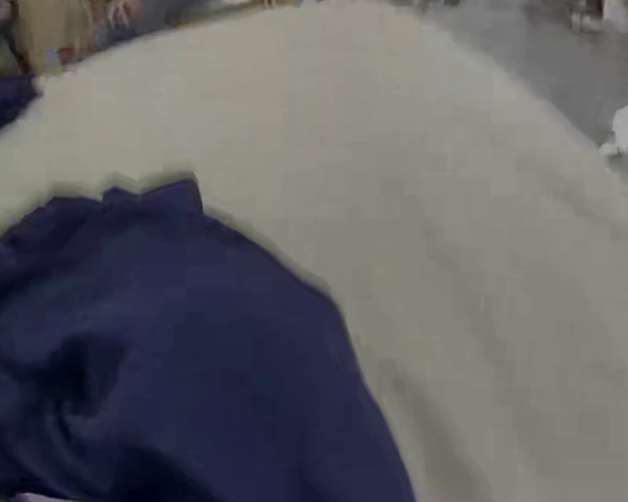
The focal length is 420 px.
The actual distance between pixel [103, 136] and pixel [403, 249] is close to 14.7 in.
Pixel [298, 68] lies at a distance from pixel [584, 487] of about 18.5 in.
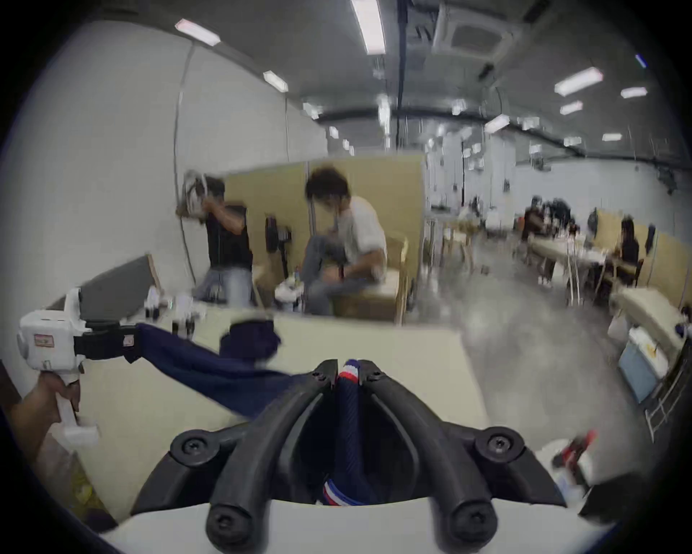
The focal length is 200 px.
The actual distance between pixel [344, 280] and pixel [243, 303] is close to 28.9 in.
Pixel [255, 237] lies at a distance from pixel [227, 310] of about 41.8 in.
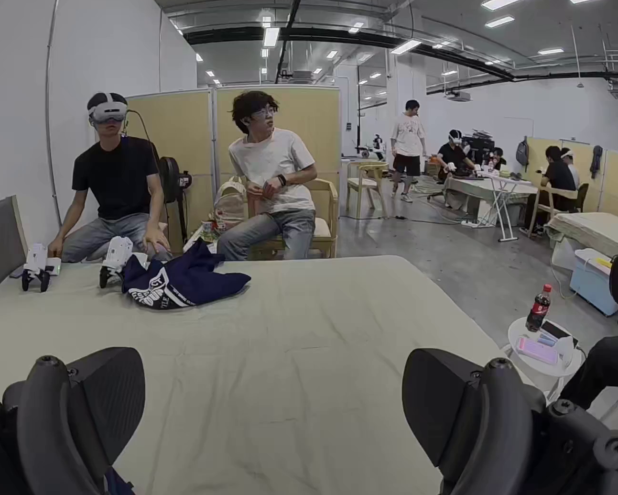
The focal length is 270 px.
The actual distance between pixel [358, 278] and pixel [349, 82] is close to 286.1 in.
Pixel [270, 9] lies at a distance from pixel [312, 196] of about 236.9 in.
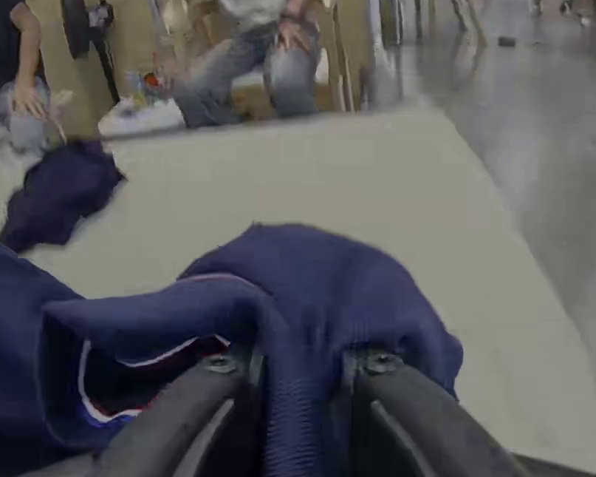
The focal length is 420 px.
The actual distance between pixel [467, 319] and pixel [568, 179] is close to 49.6 in.
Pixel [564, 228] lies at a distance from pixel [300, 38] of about 41.7 in.
